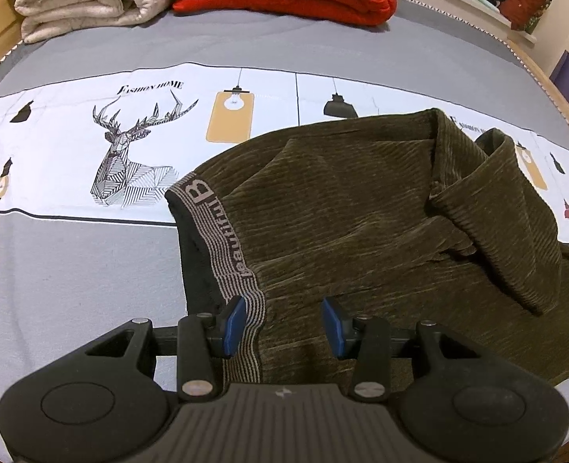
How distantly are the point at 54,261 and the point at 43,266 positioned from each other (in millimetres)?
17

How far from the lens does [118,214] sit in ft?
0.99

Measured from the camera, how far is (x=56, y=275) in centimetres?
25.7

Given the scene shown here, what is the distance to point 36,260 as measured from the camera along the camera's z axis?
10.19 inches

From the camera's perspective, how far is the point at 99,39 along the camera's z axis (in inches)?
20.03

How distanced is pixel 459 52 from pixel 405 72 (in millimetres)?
396

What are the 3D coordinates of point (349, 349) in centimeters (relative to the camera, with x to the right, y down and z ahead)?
(2.3, 4.1, 9.5)

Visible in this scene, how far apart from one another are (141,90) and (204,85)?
0.11m

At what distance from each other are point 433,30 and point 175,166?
0.98 m

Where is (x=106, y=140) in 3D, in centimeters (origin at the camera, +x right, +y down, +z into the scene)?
(-25.8, -13.2, 35.4)

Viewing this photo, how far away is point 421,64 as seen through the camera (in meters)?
0.57

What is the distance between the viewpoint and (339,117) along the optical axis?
1.387ft

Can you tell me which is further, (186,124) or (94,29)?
(94,29)

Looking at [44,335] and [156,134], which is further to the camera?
[156,134]

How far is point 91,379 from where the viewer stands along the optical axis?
2.13 inches

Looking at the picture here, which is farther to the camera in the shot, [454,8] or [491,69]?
[454,8]

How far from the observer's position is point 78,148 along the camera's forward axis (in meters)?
0.34
